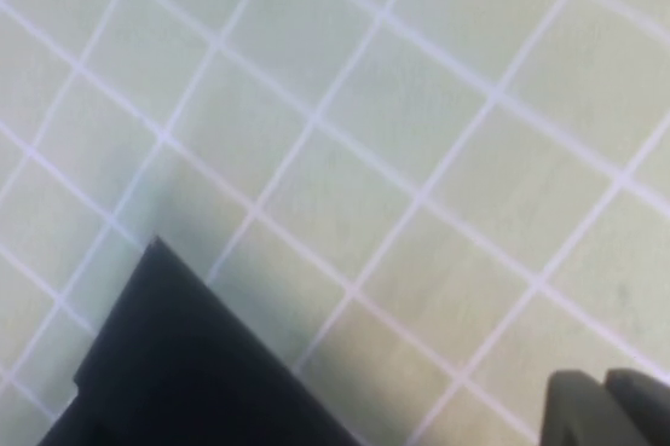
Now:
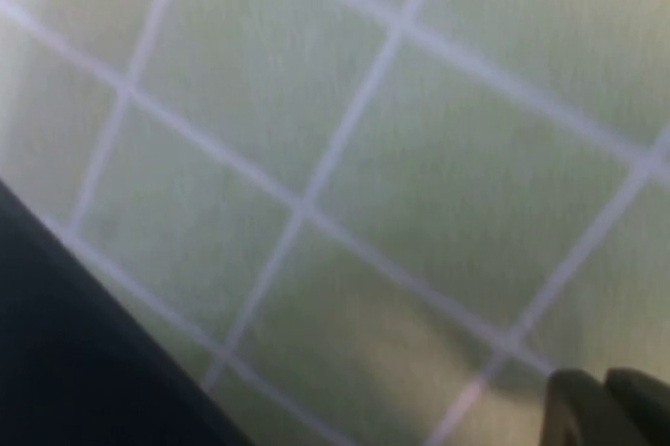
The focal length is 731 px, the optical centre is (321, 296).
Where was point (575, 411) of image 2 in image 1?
on the gripper
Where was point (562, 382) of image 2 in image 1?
on the gripper
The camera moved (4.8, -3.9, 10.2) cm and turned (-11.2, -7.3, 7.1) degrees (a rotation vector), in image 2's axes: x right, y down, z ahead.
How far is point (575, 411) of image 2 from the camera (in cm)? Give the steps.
Match in image 1: it moves with the camera, so can't triangulate
Estimated depth: about 9.8 cm
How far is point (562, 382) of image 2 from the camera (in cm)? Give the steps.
Match in image 1: it moves with the camera, so can't triangulate
Estimated depth: about 11.1 cm
